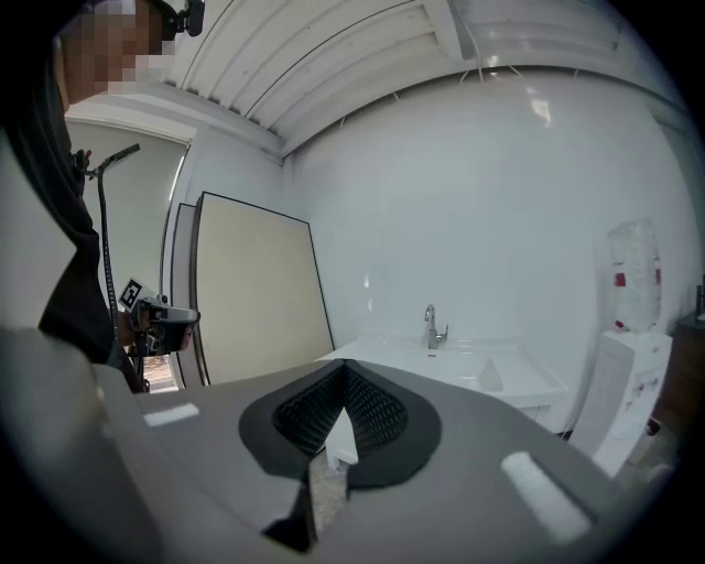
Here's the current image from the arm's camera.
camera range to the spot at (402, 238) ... 103.7 centimetres.
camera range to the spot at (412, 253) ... 100.3 centimetres.
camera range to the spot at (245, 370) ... 72.8 centimetres.
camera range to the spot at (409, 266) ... 101.3 centimetres.
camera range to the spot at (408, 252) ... 101.9 centimetres.
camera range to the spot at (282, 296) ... 107.4 centimetres.
